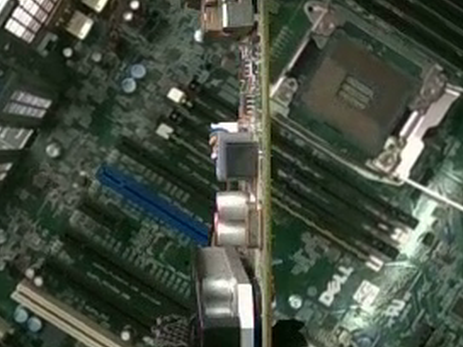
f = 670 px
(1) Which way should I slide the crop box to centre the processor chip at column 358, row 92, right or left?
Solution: Right.
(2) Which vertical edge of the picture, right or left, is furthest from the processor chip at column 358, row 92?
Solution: Left.
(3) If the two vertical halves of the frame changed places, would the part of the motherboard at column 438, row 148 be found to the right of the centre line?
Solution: No.
